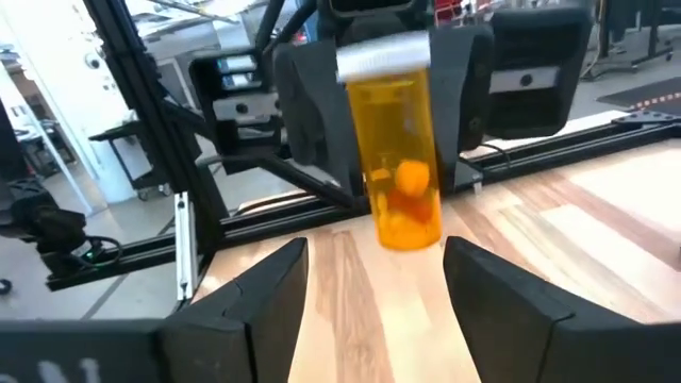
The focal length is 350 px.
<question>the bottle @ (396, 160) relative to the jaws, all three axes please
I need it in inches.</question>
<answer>0.2 in right, 1.2 in up and 0.0 in forward.</answer>
